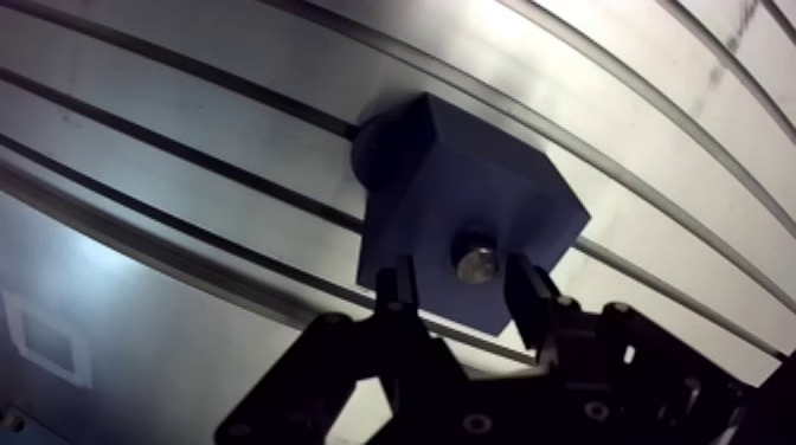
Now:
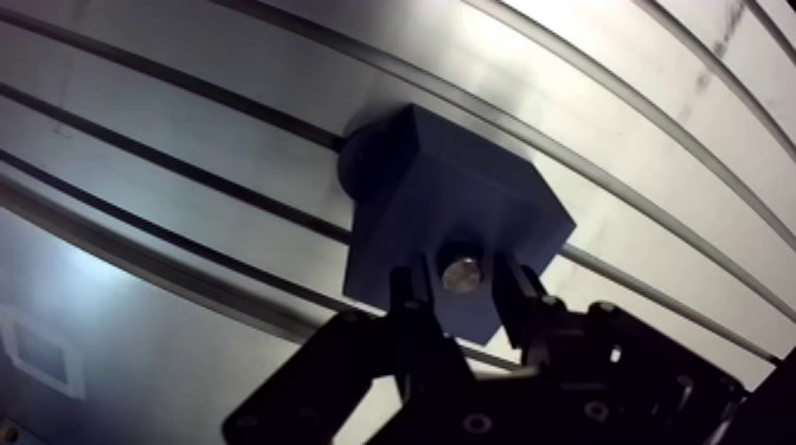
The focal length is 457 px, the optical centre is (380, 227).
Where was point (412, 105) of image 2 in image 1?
[427, 95]
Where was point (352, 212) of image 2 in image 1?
[365, 201]
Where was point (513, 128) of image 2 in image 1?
[527, 118]
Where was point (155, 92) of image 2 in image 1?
[166, 80]
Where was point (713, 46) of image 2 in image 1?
[727, 41]
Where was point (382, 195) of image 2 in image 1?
[396, 184]
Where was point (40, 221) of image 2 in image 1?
[48, 210]
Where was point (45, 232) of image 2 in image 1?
[53, 220]
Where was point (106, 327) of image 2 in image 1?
[113, 315]
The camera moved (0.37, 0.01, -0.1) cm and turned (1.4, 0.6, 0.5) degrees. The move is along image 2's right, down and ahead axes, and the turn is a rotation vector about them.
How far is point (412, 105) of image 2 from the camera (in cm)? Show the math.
In image 1: (427, 95)
Lens distortion: small
With the camera's turn undone = (427, 95) rotated by (-1.4, -0.6, -0.5) degrees = (421, 107)
Shift in x = 421 - 412 = 9 px, too small to triangulate
Estimated depth ≈ 22.0 cm
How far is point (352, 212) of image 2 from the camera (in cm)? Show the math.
In image 1: (365, 201)
Lens distortion: small
With the camera's turn undone = (365, 201) rotated by (-1.4, -0.6, -0.5) degrees = (360, 212)
Shift in x = 360 - 352 = 8 px, too small to triangulate
Estimated depth ≈ 25.0 cm
